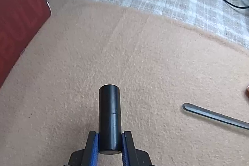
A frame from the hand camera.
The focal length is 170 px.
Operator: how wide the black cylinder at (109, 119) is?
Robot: 1.6 cm.
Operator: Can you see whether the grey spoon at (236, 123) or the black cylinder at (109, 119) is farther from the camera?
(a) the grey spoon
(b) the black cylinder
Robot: a
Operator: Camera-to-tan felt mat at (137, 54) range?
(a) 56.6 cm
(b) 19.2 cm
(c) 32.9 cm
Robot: b
